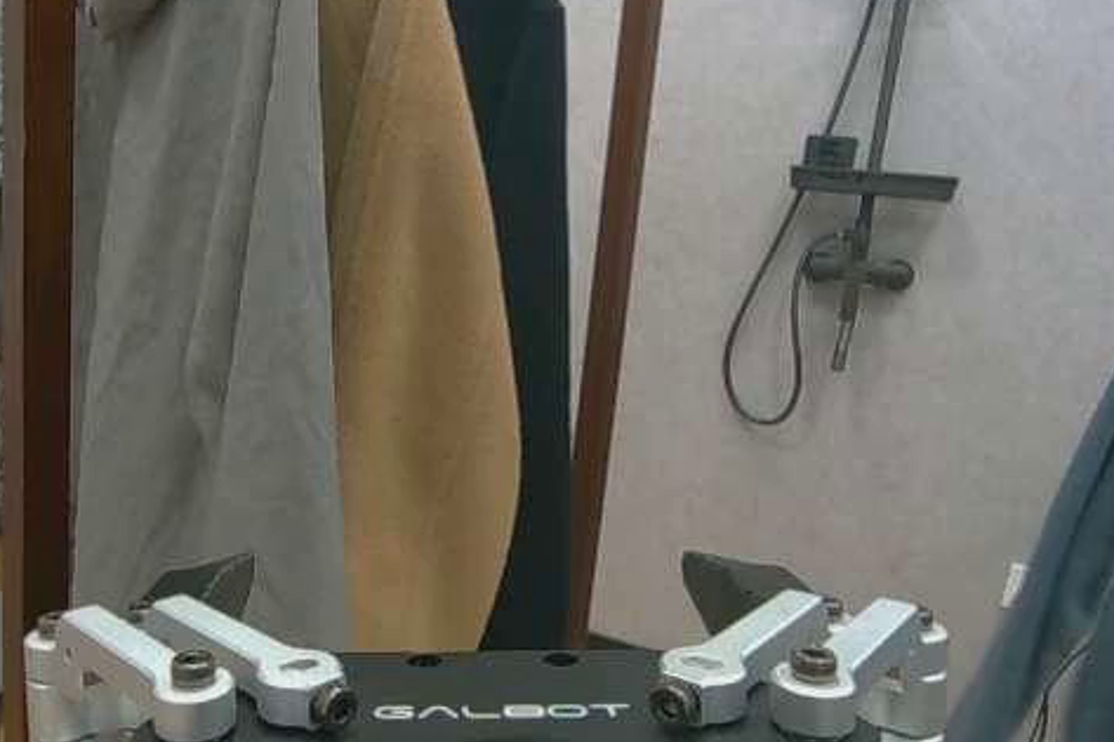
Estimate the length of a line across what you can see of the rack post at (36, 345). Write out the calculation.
True size ~ 4.5 cm
Endpoints: (2, 345), (68, 346)
Apparent size = sqrt((68 - 2)**2 + (346 - 345)**2) = 66 px
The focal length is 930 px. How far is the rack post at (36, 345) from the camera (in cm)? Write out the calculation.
Depth = focal length * true size / apparent size = 930 * 4.5 / 66 = 63.4 cm
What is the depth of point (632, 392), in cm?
201.2
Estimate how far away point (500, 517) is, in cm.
60.4
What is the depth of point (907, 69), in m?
1.718
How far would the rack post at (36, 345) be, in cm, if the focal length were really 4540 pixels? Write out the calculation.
Depth = focal length * true size / apparent size = 4540 * 4.5 / 66 = 309.5 cm
